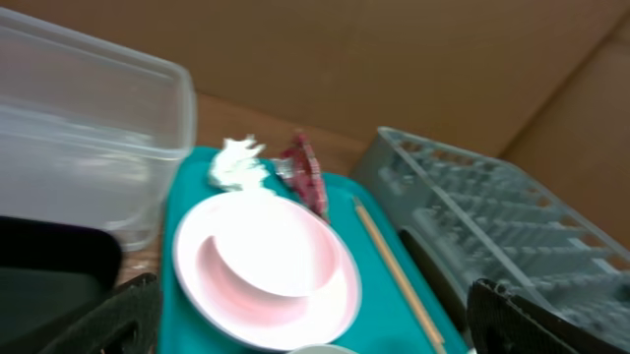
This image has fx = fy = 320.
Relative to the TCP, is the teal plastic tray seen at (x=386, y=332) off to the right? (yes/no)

yes

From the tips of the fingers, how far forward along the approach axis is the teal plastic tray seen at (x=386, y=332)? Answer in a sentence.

In the pointing direction, the distance still to close between the jaws and the teal plastic tray seen at (x=386, y=332) is 15.2 cm.

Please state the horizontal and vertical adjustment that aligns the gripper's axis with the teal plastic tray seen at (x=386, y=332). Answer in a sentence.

Aligning the claw with the teal plastic tray seen at (x=386, y=332) in the tool frame takes 7.2 cm right and 21.4 cm down.

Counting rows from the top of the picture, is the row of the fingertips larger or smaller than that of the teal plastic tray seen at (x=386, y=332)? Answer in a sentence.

The row number is smaller for the fingertips.

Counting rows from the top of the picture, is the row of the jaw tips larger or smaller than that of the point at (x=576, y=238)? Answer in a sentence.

The row number is larger for the jaw tips.

